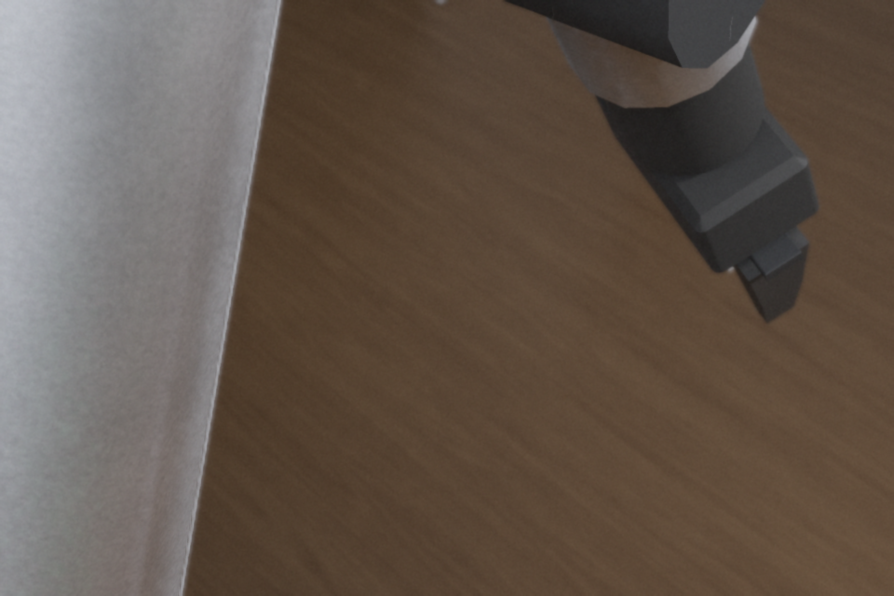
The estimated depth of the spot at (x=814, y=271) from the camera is 83.6 in.
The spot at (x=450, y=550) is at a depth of 66.4 in.
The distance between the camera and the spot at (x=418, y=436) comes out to 72.1 in.
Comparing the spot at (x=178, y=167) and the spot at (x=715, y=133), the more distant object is the spot at (x=715, y=133).
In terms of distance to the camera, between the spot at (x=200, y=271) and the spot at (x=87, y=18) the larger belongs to the spot at (x=200, y=271).
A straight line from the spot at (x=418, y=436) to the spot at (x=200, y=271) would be 63.6 in long.
